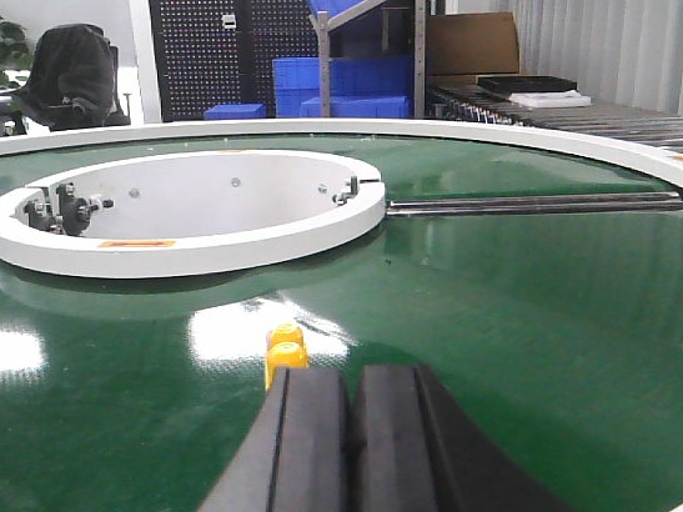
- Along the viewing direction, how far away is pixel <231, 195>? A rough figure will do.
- About 50 in.
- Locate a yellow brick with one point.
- <284, 351>
